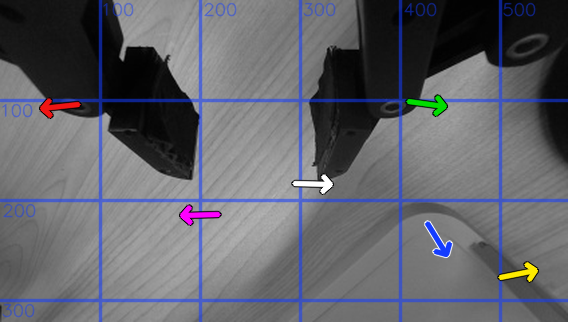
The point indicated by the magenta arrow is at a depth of seventeen centimetres.
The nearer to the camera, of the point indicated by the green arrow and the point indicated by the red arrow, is the point indicated by the green arrow.
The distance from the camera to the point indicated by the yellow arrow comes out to thirteen centimetres.
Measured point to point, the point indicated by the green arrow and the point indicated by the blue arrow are seven centimetres apart.
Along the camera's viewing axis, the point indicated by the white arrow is fifteen centimetres out.
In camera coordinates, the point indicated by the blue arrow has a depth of thirteen centimetres.
